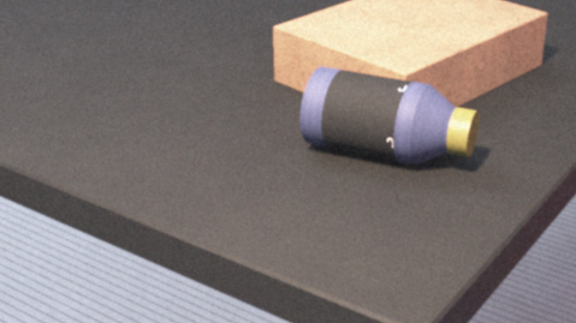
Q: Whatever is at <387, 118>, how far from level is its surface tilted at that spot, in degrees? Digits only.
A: 63
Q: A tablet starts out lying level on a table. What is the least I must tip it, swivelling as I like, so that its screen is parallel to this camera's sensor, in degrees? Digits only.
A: 61
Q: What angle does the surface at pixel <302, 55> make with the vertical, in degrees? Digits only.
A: 0
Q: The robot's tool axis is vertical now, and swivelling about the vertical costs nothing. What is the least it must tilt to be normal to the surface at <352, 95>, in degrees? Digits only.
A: 39
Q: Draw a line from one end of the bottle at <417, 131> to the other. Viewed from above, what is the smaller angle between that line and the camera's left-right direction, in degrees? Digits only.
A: 25
